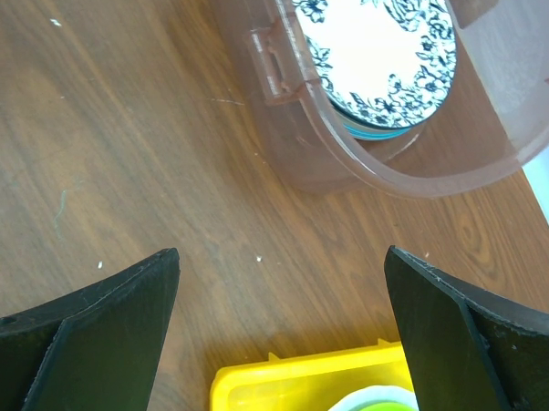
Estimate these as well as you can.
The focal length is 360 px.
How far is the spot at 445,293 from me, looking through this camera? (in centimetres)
roughly 9.2 cm
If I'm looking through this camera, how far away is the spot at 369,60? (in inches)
roughly 15.1 in
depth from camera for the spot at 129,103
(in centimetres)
roughly 32.8 cm
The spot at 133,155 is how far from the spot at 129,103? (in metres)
roughly 0.048 m
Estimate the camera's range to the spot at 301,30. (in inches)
roughly 8.4 in
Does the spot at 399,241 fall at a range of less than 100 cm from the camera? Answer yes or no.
yes
